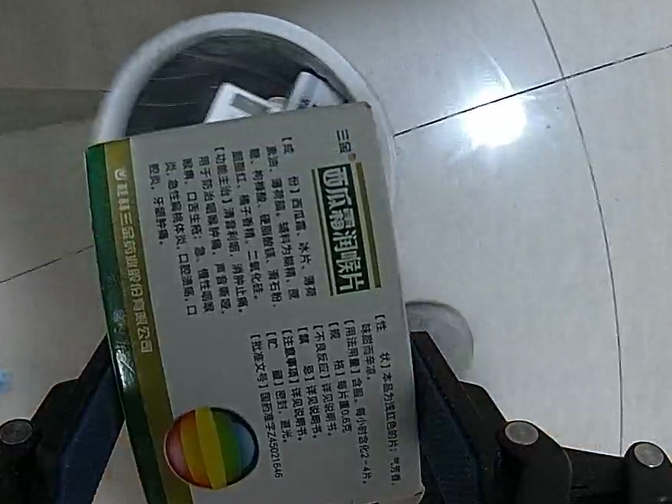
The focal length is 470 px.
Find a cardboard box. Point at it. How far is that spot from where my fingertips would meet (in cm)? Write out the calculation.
Where the fingertips would meet: pixel (271, 346), depth ≈ 12.9 cm
Cardboard box: pixel (247, 257), depth ≈ 9.3 cm
Forward = object depth − fingertip depth = 9.3 − 12.9 = -3.6 cm
Right of the fingertips ≈ -0.5 cm
Down from the fingertips ≈ -2.8 cm
Distance = √(forward² + right² + down²) = √((-3.6)² + (-0.5)² + (-2.8)²) = 4.6 cm
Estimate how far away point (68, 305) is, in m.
0.809
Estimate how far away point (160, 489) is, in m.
0.092
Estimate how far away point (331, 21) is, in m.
0.577
